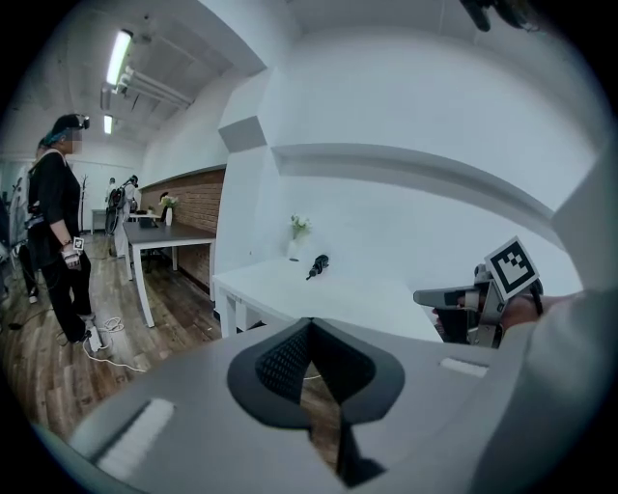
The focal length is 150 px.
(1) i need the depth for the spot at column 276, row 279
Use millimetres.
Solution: The depth is 588 mm.
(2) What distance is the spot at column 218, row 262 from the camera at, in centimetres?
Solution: Estimated at 108.8 cm.
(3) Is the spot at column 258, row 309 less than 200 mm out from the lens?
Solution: No
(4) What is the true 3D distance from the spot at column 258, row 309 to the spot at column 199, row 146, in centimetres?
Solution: Somewhere around 198.4 cm.
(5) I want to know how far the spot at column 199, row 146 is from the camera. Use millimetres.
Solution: About 1270 mm.
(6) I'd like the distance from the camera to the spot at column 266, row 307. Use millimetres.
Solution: 396 mm.
